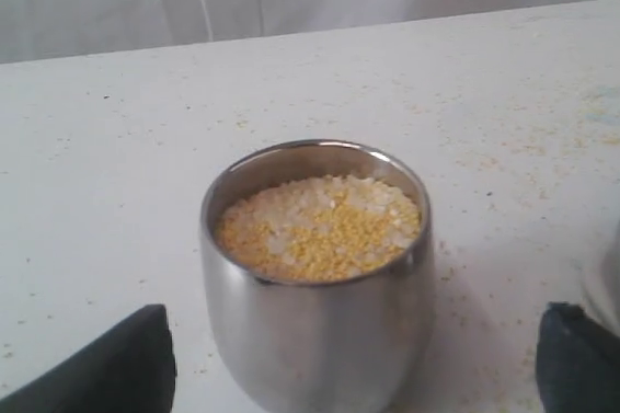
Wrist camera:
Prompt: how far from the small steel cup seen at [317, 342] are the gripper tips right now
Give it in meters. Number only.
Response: 0.025

